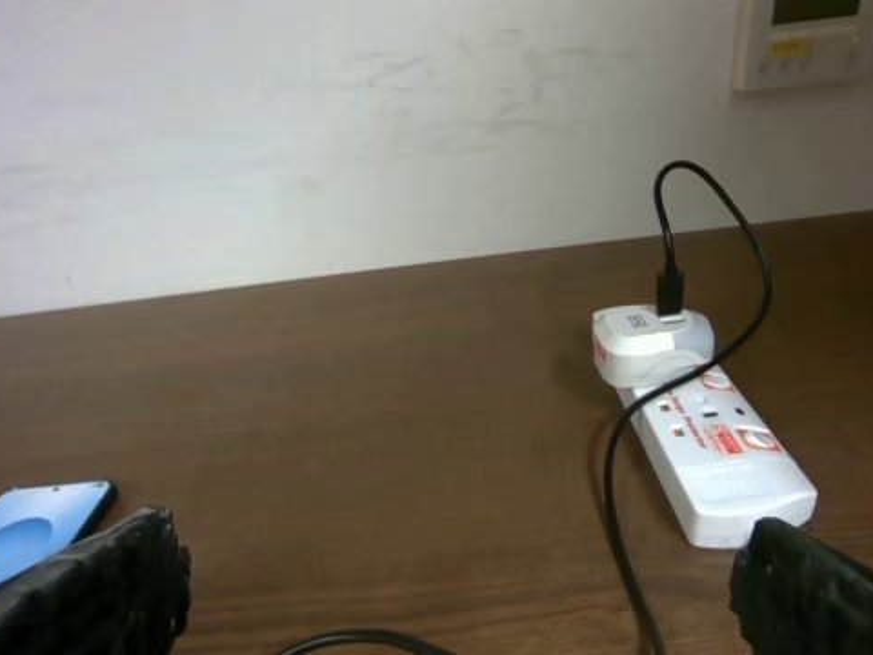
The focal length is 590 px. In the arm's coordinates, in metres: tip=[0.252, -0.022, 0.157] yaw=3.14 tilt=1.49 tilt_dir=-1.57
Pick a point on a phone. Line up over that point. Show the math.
Phone: pixel (40, 517)
Going straight down, the gripper lands: below the image
Offset right in the image: about -0.265 m
Offset up in the image: about 0.175 m
Image right, in the arm's axes = (cos(yaw), sin(yaw)) = (cos(3.14), sin(3.14)) = (-1.000, 0.002)
Image up, in the arm's axes = (-sin(yaw), cos(yaw)) = (-0.002, -1.000)
Move = offset right * image right + offset up * image up = -0.265 * (-1.000, 0.002) + 0.175 * (-0.002, -1.000) = (0.265, -0.176) m
Goal = tip + move = (0.252, -0.022) + (0.265, -0.176) = (0.517, -0.198) m
Length of the move = sqrt(0.265^2 + (-0.176)^2) = 0.318 m
Already lined up (within 0.02 m)? 0.318 >= 0.02, so no
